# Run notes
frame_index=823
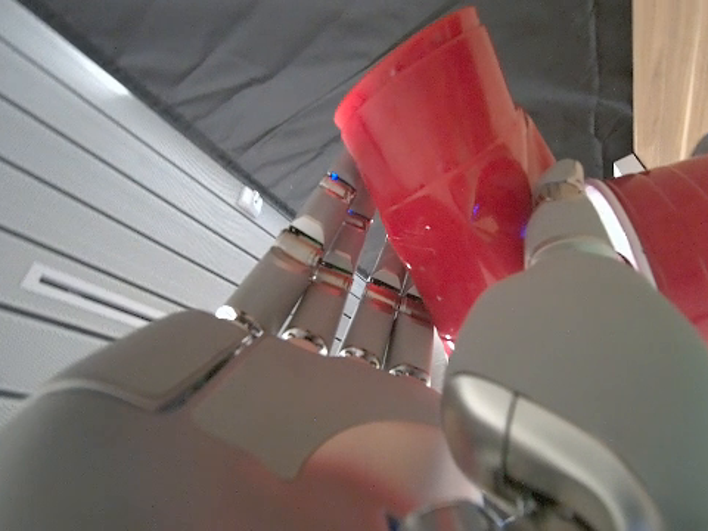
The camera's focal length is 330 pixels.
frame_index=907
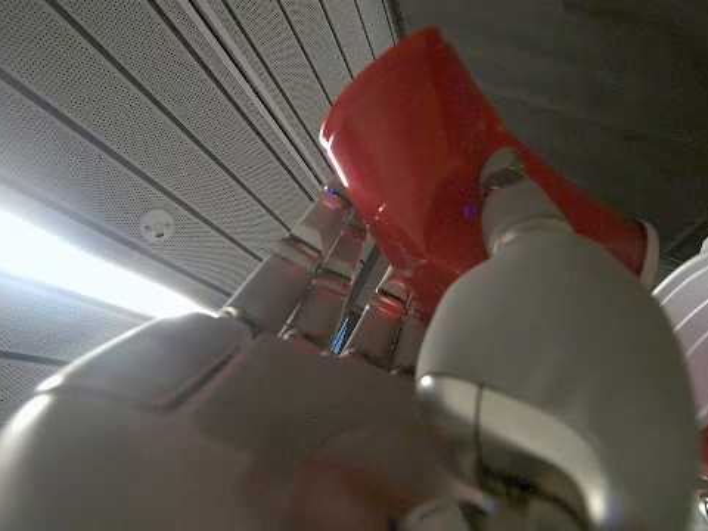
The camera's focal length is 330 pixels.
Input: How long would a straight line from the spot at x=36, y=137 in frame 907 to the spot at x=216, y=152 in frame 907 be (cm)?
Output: 26.7
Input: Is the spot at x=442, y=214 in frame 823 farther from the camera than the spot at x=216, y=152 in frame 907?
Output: no
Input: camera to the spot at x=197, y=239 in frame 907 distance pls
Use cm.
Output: 83.3
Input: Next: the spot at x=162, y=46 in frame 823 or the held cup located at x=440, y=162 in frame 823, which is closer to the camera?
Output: held cup located at x=440, y=162 in frame 823
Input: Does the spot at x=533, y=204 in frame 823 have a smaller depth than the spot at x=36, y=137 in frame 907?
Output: yes
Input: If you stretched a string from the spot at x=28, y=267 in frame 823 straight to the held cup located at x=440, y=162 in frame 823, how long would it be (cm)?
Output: 80.6
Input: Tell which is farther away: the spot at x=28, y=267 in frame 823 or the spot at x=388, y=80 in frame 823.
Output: spot at x=28, y=267 in frame 823
